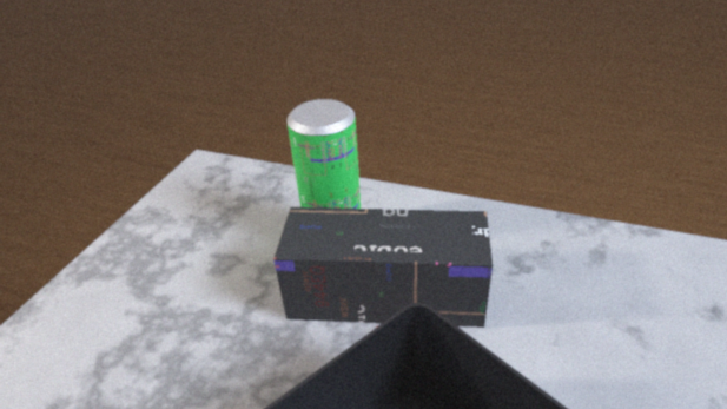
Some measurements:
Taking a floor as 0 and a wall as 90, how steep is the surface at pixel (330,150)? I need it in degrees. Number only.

90

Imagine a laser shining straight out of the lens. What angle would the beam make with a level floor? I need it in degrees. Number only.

37

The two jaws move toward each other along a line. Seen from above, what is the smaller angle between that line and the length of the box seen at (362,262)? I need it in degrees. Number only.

3

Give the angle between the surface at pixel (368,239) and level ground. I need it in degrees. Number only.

0

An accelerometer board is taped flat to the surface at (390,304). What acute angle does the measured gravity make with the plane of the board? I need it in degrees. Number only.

0

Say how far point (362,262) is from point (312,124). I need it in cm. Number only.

11

